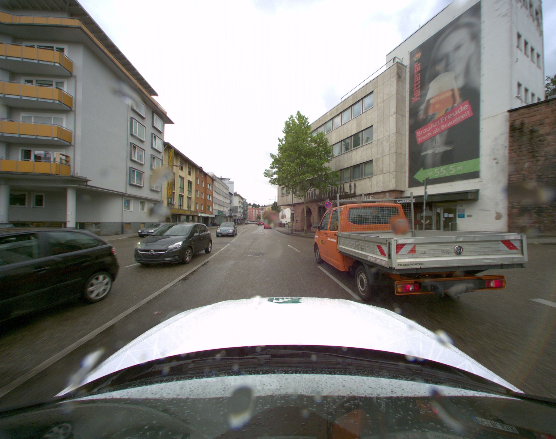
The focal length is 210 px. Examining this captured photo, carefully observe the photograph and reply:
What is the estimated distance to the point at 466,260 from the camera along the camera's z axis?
2571 mm

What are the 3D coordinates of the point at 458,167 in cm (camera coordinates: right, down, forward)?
(1247, -354, 1472)

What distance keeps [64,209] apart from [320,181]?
2647cm

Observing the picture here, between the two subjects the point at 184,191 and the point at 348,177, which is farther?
the point at 184,191

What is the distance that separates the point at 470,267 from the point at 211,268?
6168mm

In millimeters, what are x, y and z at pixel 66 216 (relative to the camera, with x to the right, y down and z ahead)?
(-21060, -140, 20360)

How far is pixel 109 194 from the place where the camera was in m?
20.9

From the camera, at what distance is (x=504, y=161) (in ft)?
41.4

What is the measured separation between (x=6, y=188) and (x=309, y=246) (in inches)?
938

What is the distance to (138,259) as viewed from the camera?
6.59 m

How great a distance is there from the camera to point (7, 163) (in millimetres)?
14962

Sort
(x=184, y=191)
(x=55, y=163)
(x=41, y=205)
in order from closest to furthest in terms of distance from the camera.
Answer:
1. (x=55, y=163)
2. (x=41, y=205)
3. (x=184, y=191)

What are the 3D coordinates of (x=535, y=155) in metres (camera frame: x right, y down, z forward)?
(13.89, -3.40, 11.38)

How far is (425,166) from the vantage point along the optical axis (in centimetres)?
1673

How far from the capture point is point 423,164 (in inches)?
664

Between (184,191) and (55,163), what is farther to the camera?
(184,191)

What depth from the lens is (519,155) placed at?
38.9 feet

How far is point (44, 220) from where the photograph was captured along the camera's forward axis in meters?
20.1

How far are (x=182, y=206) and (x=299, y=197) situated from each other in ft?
78.4

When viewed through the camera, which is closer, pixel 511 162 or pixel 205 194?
pixel 511 162

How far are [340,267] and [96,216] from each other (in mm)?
25161

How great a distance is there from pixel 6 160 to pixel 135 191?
9142 mm

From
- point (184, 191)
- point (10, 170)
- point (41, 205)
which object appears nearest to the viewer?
point (10, 170)
